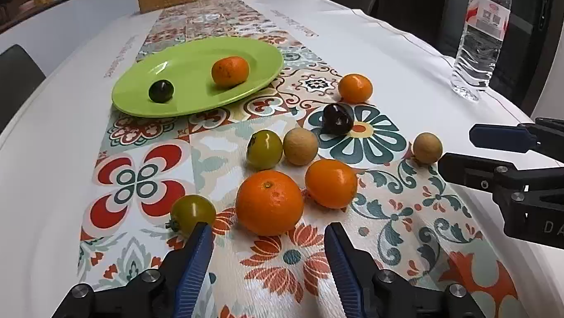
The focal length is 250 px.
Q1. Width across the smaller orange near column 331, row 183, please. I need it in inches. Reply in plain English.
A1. The smaller orange near column 331, row 183 is approximately 1.3 inches in width.

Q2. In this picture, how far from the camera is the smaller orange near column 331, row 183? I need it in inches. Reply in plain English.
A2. Relative to the camera, the smaller orange near column 331, row 183 sits at a depth of 5.8 inches.

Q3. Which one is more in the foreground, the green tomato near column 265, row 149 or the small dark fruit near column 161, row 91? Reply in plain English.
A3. The green tomato near column 265, row 149 and the small dark fruit near column 161, row 91 differ in depth, and the closer of them is the green tomato.

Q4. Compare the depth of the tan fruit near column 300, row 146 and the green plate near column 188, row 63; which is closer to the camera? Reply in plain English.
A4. In the depth comparison of the tan fruit near column 300, row 146 and the green plate near column 188, row 63, the closer one is the tan fruit.

